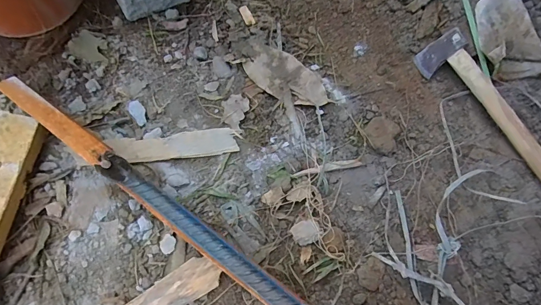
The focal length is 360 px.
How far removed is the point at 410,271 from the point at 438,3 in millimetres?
438

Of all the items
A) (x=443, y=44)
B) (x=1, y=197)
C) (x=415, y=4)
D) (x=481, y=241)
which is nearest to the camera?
(x=1, y=197)

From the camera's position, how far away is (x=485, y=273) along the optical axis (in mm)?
461

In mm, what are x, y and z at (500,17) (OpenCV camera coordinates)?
(361, -212, 559)

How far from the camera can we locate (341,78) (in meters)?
0.55

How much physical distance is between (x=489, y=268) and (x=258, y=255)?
0.30 meters

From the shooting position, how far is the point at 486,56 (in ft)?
1.72

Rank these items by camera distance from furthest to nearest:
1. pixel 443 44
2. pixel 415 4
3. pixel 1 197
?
1. pixel 415 4
2. pixel 443 44
3. pixel 1 197

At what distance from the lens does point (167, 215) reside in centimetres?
39.9

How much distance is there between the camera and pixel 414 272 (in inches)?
17.60

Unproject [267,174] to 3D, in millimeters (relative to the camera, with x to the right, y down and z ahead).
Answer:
(-4, 31, 510)

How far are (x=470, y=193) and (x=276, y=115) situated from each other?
29.1cm

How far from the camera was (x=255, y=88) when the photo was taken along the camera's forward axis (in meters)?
0.53

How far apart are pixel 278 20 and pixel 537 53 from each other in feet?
1.32

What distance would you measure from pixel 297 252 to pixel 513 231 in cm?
28.2

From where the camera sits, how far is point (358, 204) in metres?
0.50

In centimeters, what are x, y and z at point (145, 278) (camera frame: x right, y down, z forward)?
(-15.6, 15.7, 45.5)

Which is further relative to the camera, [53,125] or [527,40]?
[527,40]

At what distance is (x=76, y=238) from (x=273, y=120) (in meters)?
0.30

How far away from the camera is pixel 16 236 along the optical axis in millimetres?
454

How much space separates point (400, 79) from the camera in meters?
0.56

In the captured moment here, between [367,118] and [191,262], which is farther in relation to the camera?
[367,118]

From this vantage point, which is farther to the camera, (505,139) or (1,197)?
(505,139)
